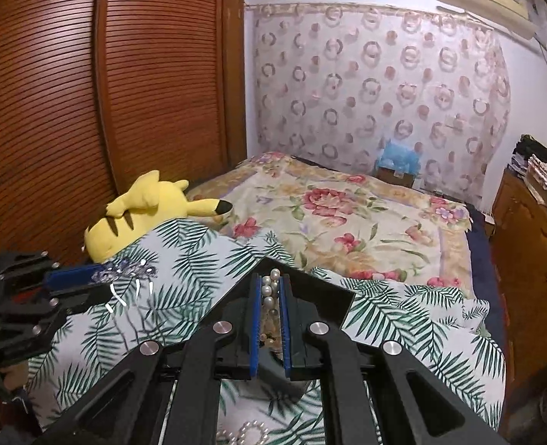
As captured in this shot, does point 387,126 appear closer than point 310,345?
No

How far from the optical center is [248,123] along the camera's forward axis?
233.5 centimetres

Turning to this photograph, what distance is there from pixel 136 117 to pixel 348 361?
108.2 centimetres

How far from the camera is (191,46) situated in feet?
2.92

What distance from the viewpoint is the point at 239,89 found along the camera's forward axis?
2.00 meters

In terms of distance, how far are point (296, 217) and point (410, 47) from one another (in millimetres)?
1683

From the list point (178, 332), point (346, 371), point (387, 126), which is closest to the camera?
point (346, 371)

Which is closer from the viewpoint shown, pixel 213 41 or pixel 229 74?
pixel 213 41

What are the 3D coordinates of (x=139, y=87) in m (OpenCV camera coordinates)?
(-0.564, -0.574, 0.761)

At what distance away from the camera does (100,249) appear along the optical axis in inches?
22.44

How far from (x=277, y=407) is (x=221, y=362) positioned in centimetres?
19.8

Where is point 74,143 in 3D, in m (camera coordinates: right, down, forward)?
(-0.762, -0.307, 0.625)

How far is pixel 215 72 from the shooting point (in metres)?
1.10

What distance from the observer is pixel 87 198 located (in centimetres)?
74.5

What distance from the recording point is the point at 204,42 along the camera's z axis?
94.0cm

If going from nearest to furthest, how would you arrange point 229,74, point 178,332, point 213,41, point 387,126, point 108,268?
1. point 108,268
2. point 178,332
3. point 213,41
4. point 229,74
5. point 387,126

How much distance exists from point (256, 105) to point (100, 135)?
5.763 ft

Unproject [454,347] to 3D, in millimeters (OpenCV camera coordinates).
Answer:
(250, 171, 218)

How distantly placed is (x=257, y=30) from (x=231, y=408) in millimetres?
2562

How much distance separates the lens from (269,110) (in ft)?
7.00

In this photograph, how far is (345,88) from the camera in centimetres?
168.9

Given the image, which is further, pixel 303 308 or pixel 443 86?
pixel 443 86

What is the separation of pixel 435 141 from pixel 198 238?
1.95 meters
